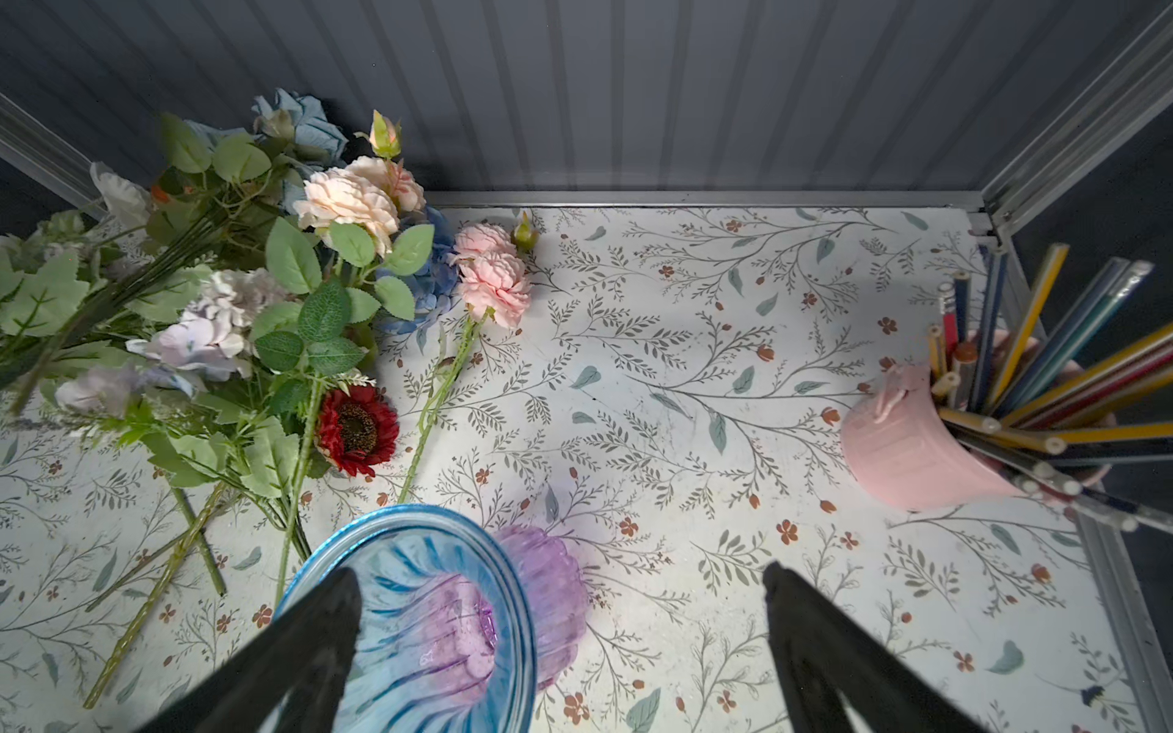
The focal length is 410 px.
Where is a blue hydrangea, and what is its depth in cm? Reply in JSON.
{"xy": [434, 283], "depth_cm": 42.6}
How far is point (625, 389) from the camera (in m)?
0.399
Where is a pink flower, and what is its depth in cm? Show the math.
Location: (495, 283)
Endpoints: (458, 285), (528, 292)
Size in pixels = √((528 - 458)² + (292 - 285)²) = 70 px
Real size ≈ 6.8 cm
Distance = focal length · real size / size in pixels = 410 · 6.8 / 70 = 39.8 cm
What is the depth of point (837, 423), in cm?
36.3
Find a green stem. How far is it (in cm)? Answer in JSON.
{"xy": [95, 691], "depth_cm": 34.6}
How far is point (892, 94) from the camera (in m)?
0.386
